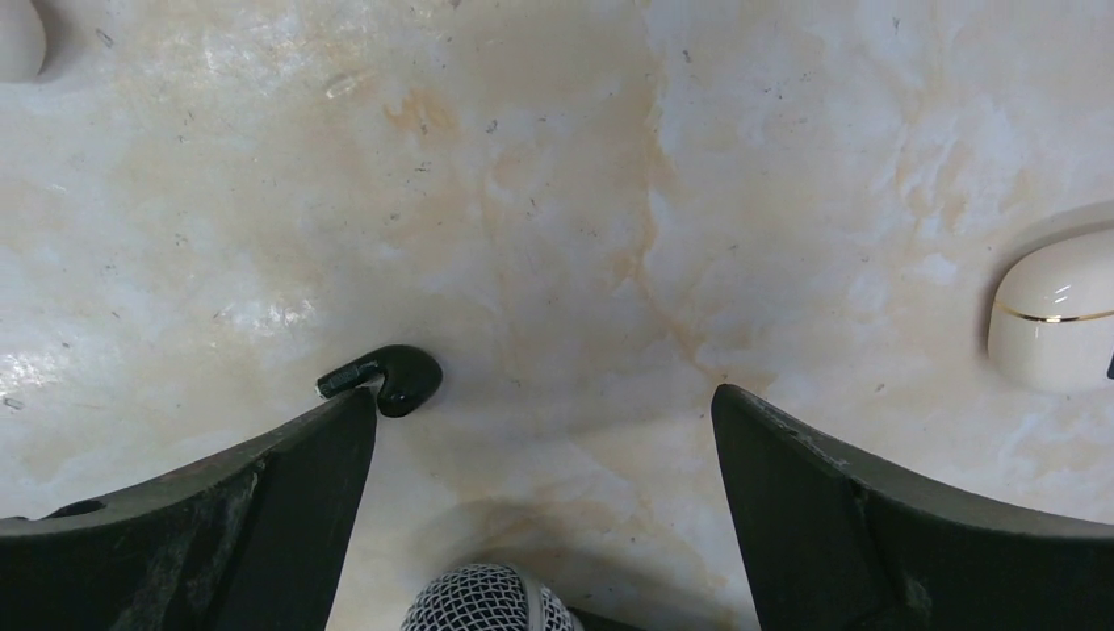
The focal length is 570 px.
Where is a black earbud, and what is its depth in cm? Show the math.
Position in the image: (396, 379)
Edge pixels: (366, 353), (398, 417)
Apparent span = sqrt((398 - 366)^2 + (417 - 353)^2) = 72 px
Actual span: about 1.9 cm
Depth = focal length * actual span / apparent span = 570 * 1.9 / 72 = 15.0 cm
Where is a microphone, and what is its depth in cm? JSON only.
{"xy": [490, 601], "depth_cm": 15.0}
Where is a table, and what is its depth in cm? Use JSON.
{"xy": [526, 197], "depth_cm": 13.6}
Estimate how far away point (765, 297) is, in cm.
15.6
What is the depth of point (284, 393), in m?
0.148
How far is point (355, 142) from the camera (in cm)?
12.6
